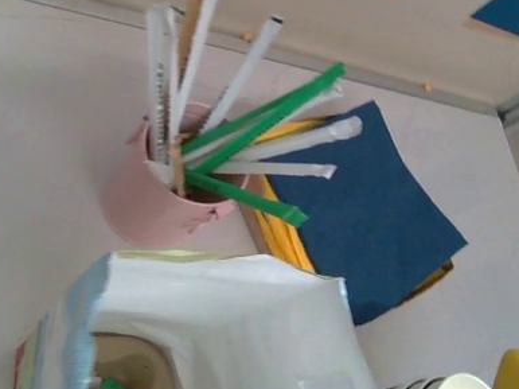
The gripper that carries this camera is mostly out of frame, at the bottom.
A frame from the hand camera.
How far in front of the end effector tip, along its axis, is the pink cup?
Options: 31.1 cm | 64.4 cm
31.1 cm

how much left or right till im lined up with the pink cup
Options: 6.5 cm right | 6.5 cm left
6.5 cm left

